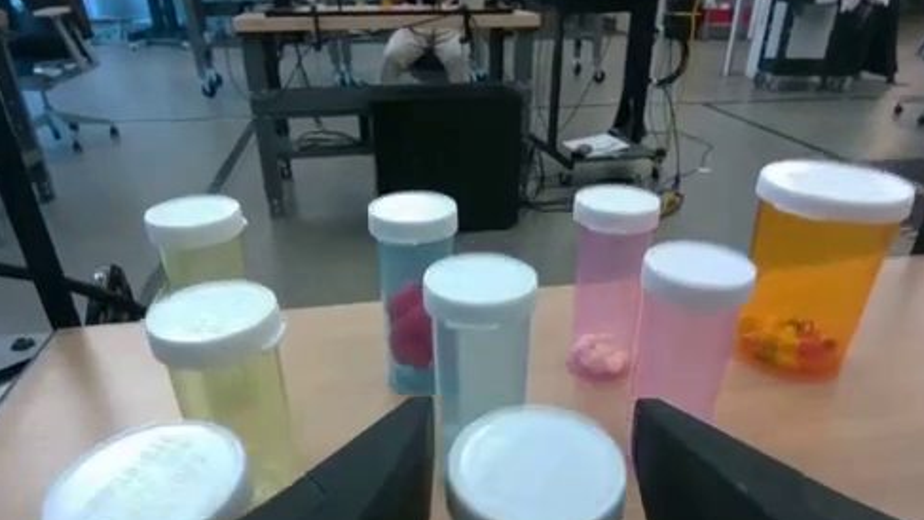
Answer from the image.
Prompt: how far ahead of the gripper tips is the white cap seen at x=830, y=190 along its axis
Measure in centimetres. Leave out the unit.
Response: 9.3

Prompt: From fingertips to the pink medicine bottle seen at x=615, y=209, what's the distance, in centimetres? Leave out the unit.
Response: 9.7

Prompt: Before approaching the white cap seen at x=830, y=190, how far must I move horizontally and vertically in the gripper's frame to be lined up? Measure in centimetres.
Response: 9.7 right, 2.8 up

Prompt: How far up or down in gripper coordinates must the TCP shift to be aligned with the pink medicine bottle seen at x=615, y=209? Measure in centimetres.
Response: 2.2 up

